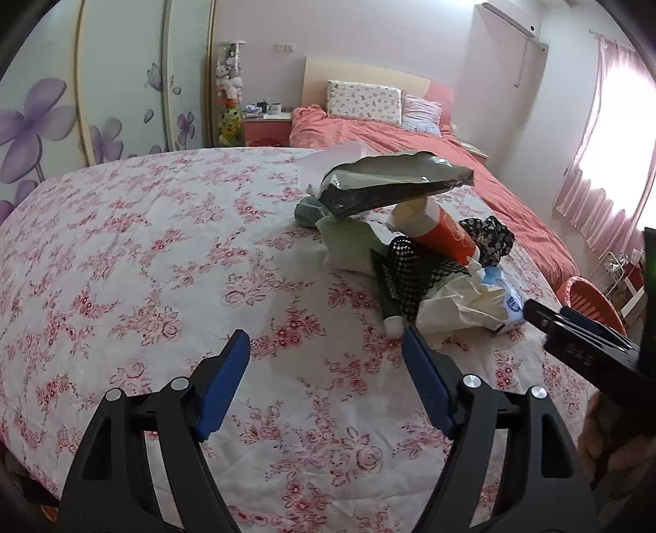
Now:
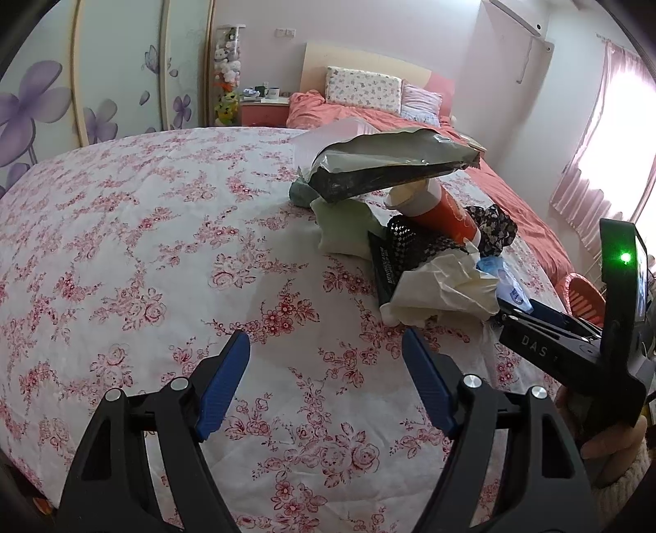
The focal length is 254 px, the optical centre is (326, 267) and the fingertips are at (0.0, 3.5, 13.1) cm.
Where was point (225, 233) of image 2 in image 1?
[235, 254]
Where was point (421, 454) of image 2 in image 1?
[422, 455]
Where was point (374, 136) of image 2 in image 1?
[377, 158]
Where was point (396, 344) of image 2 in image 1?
[397, 354]
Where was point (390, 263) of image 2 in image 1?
[392, 279]
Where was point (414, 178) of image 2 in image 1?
[414, 196]
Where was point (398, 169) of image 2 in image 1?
[400, 187]
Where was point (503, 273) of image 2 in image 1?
[501, 282]
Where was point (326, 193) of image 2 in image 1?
[332, 211]
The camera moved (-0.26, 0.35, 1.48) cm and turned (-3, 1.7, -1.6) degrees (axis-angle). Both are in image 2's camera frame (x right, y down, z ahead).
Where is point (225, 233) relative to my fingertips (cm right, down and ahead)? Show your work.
Match in image 1: (235, 254)
Lens distortion: small
Without the rotation = (235, 254) rotated by (3, -1.7, 1.6) degrees = (227, 238)
Shift in y = 238 - 233 = 5 px, too small to triangulate
Estimated depth ≈ 21.5 cm
Right of the camera ≈ -9.2 cm
Down from the camera ≈ -3.0 cm
Offset = (right, down, depth) - fingertips = (-9.2, -3.0, 21.5) - (0.0, 3.5, 13.1) = (-9.2, -6.5, 8.4) cm
If I closed now, would that point be between the fingertips? no
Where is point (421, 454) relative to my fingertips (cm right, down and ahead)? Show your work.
Match in image 1: (422, 455)
Lens distortion: too large to triangulate
Estimated depth ≈ 11.6 cm
Right of the camera ≈ 5.8 cm
Down from the camera ≈ 11.5 cm
Offset = (right, down, depth) - fingertips = (5.8, 11.5, 11.6) - (0.0, 3.5, 13.1) = (5.8, 8.0, -1.5) cm
If I closed now, would that point be between the fingertips? no
